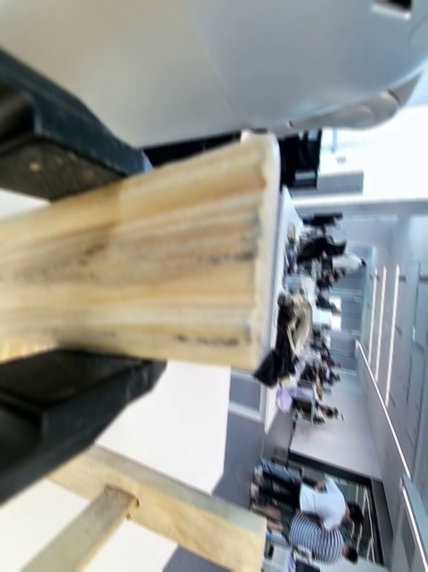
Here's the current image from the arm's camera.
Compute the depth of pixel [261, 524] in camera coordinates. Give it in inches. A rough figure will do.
6 in
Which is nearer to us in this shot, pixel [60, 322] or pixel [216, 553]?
Pixel [60, 322]
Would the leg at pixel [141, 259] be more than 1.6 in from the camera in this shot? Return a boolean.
True
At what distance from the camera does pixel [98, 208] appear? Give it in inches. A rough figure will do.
3 in
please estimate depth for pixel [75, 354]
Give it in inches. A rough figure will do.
3 in
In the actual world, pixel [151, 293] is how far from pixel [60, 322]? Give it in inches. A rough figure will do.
1 in
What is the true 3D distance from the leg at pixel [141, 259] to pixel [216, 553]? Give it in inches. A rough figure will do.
8 in
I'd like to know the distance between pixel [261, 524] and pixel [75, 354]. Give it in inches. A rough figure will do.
7 in
